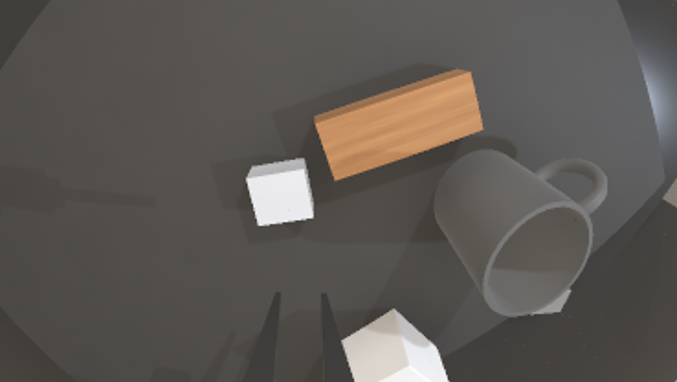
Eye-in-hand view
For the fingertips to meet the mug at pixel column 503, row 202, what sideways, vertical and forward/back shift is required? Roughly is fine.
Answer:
10 cm right, 4 cm up and 2 cm forward in the gripper frame.
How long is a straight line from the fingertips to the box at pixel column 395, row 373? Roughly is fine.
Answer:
My estimate: 12 cm.
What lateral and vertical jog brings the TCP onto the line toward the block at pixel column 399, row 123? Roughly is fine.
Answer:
It needs 6 cm right and 7 cm up.
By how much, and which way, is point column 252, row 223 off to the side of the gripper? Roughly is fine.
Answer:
4 cm left, roughly.
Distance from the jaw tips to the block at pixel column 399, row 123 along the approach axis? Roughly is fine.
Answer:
About 7 cm, forward only.
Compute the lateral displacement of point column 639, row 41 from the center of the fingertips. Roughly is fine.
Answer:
Close to 28 cm right.
